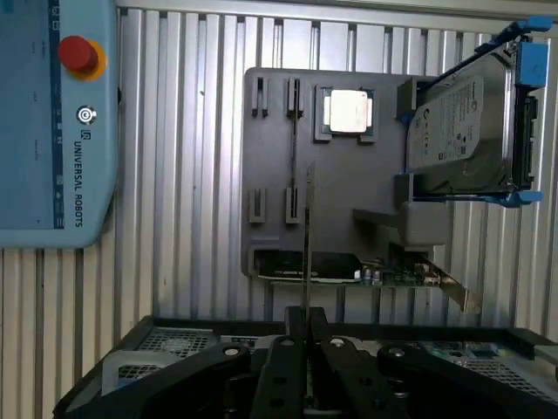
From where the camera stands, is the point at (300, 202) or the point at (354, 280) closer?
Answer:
The point at (354, 280) is closest.
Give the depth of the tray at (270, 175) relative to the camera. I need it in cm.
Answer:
The camera is 35.8 centimeters from the tray at (270, 175).
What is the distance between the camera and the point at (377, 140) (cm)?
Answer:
Roughly 36.3 centimeters from the viewpoint.
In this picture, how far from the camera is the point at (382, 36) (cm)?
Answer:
Roughly 36.8 centimeters.
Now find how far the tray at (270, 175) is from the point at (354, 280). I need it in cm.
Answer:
Straight line: 13.7 centimeters.
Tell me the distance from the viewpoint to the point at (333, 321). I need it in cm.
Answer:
That's 37.6 centimeters.
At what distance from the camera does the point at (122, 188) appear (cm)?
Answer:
Somewhere near 35.7 centimeters.
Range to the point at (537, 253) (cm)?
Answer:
Maybe 39.0 centimeters.
